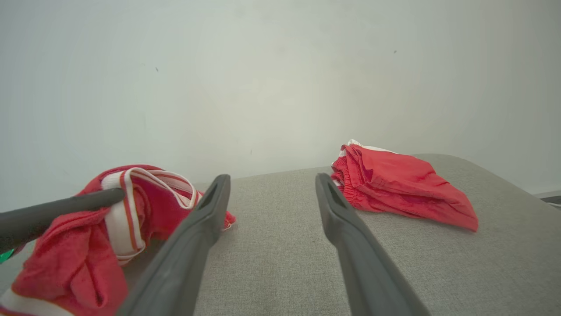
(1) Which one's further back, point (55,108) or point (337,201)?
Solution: point (55,108)
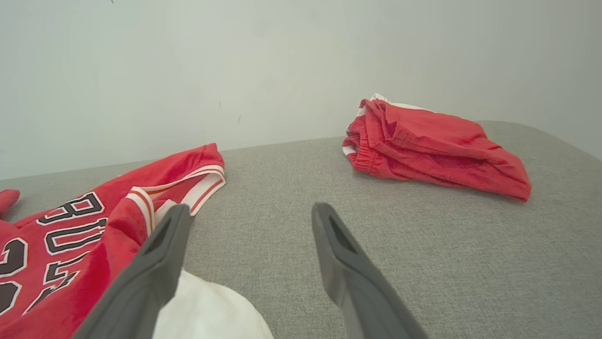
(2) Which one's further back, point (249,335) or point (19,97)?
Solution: point (19,97)
